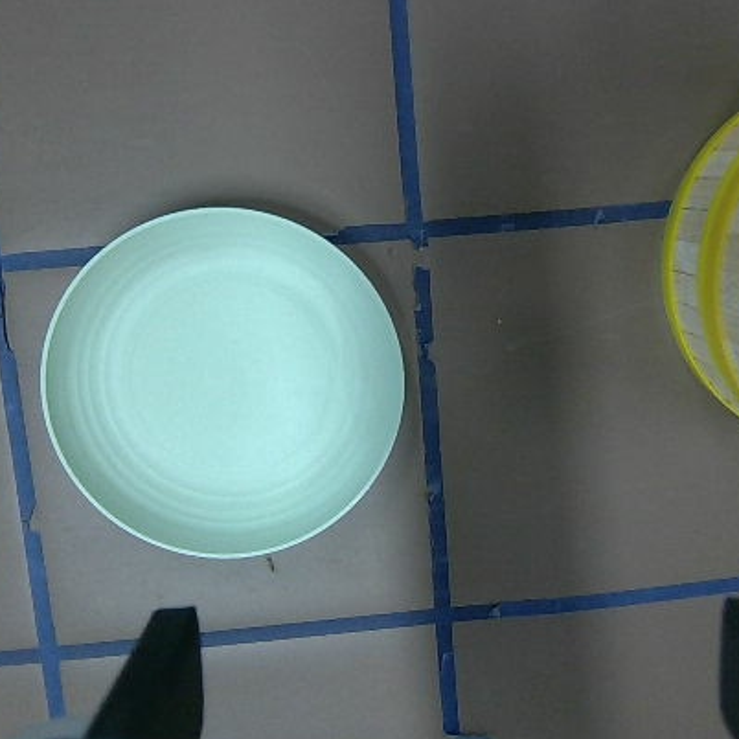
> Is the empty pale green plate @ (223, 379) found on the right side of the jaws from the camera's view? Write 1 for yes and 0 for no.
0
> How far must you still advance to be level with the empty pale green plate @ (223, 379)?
33.4 cm
